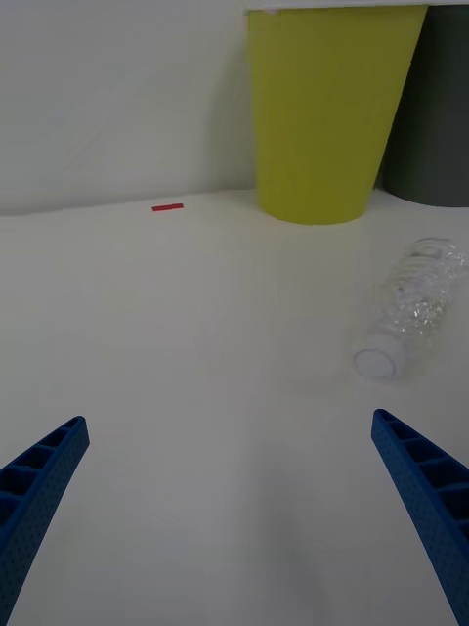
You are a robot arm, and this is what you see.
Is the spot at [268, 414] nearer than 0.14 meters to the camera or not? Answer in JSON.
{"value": false}
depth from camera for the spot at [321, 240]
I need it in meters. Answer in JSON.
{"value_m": 0.472}
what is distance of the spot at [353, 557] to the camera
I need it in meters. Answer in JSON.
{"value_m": 0.200}
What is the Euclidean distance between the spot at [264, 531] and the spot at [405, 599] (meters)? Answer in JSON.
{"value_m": 0.074}
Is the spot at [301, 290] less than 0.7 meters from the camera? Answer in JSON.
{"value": true}
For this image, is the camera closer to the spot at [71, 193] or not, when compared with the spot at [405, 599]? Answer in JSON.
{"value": false}
